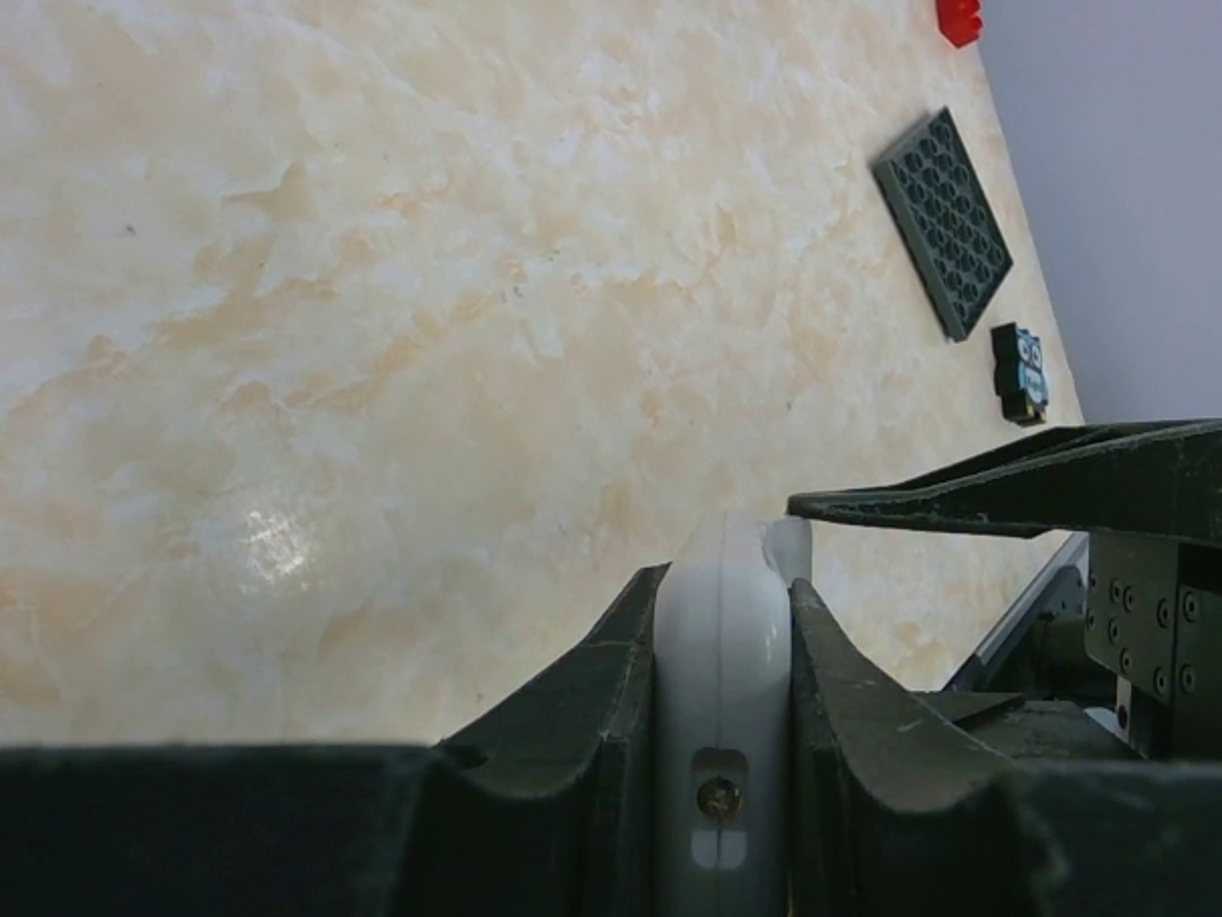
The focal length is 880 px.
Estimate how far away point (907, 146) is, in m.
0.569
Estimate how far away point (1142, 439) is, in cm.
15.8
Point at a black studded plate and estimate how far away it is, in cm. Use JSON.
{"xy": [924, 170], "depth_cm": 57.8}
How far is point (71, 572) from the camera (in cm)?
20.4
